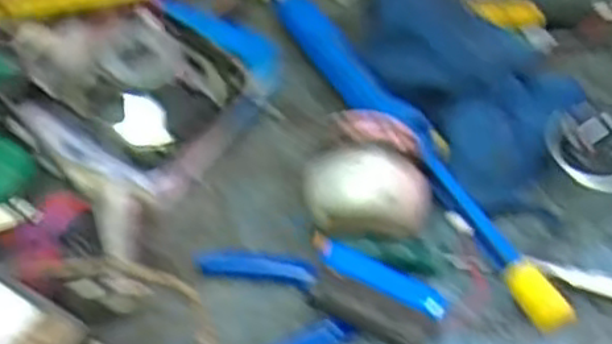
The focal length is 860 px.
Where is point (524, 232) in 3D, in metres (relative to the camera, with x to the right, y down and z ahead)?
(0.127, 0.035, 0.490)

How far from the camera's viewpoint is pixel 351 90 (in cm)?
53.9

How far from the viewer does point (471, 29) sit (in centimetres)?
54.0

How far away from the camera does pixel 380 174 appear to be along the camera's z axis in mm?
442

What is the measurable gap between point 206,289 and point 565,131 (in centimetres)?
22.0

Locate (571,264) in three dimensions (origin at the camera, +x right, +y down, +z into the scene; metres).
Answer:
(0.150, 0.052, 0.472)

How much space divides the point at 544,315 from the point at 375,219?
0.327 ft

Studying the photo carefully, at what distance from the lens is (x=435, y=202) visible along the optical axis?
18.87 inches

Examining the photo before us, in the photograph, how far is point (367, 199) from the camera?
0.45 meters

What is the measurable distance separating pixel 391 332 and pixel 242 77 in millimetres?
188

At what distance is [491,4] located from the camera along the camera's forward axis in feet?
1.93

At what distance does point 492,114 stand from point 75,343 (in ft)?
0.92

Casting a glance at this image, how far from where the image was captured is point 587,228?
0.49 meters

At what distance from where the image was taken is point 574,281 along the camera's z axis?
456mm

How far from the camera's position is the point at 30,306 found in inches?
16.26

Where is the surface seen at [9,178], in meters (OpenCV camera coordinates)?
(-0.163, 0.005, 0.491)
